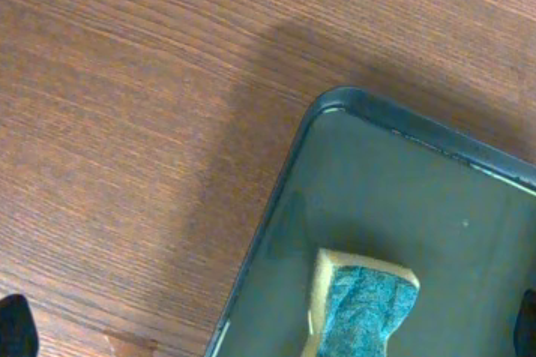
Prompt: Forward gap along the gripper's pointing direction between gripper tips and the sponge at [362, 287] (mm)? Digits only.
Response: 130

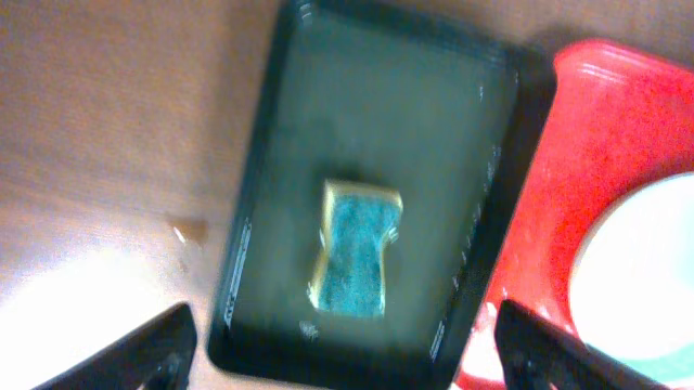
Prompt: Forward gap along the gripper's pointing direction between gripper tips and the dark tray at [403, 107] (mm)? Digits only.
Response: 195

